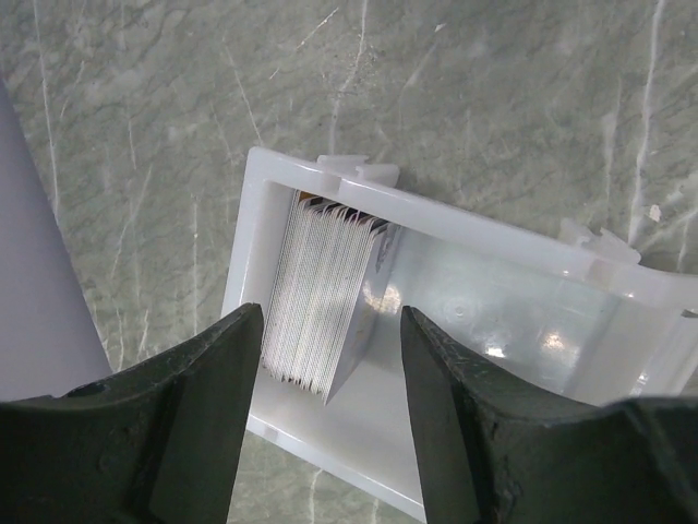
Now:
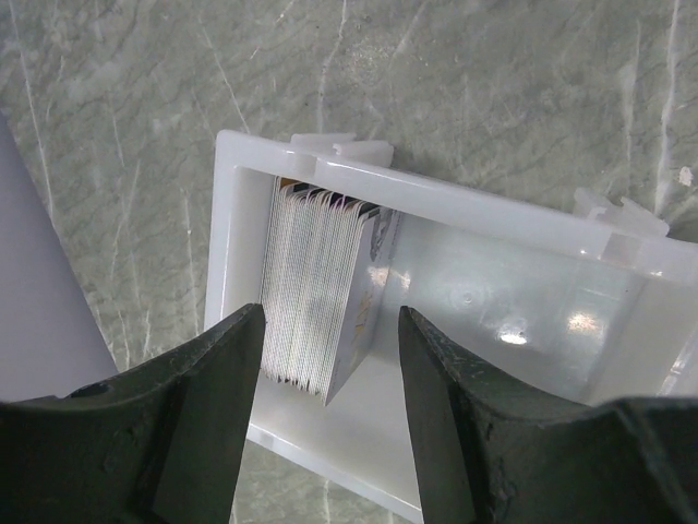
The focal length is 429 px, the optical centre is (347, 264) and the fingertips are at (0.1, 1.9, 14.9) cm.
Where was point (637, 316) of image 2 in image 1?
[609, 334]
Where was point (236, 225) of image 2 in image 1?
[259, 232]
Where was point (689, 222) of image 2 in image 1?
[656, 253]
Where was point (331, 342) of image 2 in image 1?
[335, 345]
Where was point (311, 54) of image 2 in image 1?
[328, 79]
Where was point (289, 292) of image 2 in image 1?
[299, 297]
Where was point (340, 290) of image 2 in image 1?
[348, 297]
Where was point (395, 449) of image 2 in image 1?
[391, 446]
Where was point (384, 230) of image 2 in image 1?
[389, 245]
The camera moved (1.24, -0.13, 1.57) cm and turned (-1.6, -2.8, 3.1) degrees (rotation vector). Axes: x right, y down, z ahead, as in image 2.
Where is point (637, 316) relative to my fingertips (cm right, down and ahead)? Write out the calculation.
Match in image 1: (609, 334)
Lens distortion: small
With the camera's turn undone = (609, 334) rotated by (1.6, 2.8, -3.1) degrees = (641, 309)
Disparity in y = 309 − 316 = -7 px, too small to triangulate
Depth by eye ≈ 17.8 cm
Right of the camera ≈ 12.2 cm
Down from the camera ≈ 2.2 cm
Offset = (right, down, depth) − fingertips = (12.2, 2.2, 17.8) − (0.1, 1.9, 14.9) = (12.1, 0.3, 2.9) cm
If I closed now, would that point be between the fingertips? no
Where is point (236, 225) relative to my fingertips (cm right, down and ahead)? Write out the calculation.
Match in image 1: (259, 232)
Lens distortion: small
With the camera's turn undone = (259, 232) rotated by (1.6, 2.8, -3.1) degrees = (279, 224)
Disparity in x = 279 − 236 = 43 px
Pixels from centre = 279 − 347 = -68 px
Depth = (focal length × move right − pixels from centre × move ahead) / disparity = (429 × 1.24 − (-68) × 1.57) / 43 = (531.96 − (-106.76)) / 43 = 638.72 / 43 = 14.9 cm
Right of the camera = (x − centre x) × depth / focal length = (236 − 347) × 14.9 / 429 = -3.9 cm
Down from the camera = (y − centre y) × depth / focal length = (225 − 264) × 14.9 / 429 = -1.4 cm
Offset = (right, down, depth) − fingertips = (-3.9, -1.4, 14.9) − (0.1, 1.9, 14.9) = (-4.0, -3.3, 0.0) cm
If I closed now, would that point be between the fingertips? no
